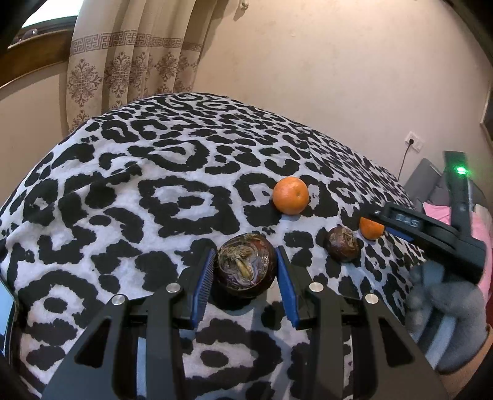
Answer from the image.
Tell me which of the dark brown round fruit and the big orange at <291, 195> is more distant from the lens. big orange
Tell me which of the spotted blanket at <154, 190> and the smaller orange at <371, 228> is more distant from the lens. smaller orange
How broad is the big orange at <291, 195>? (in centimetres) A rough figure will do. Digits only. 4
